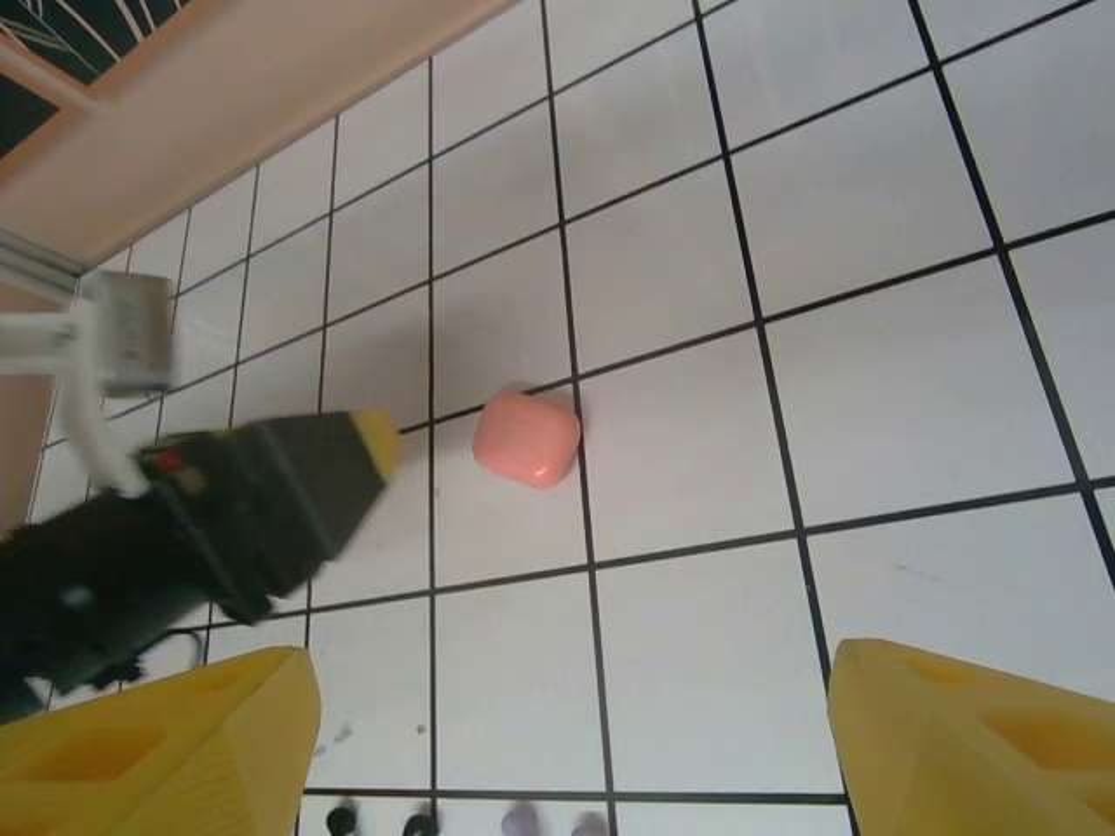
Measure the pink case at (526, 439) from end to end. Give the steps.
Real span ≈ 4.5 cm
Endpoints: (514, 479), (541, 396)
Apparent span = √((541 − 514)² + (479 − 396)²) = 87 px
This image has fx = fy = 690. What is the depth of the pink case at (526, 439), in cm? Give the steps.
Distance from the camera = focal length × real span ÷ apparent span = 690 × 4.5 ÷ 87 = 35.7 cm
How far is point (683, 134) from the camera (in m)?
0.376
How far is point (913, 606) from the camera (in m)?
0.259
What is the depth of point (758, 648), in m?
0.283
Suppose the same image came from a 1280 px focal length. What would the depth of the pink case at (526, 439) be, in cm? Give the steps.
Distance from the camera = focal length × real span ÷ apparent span = 1280 × 4.5 ÷ 87 = 66.2 cm
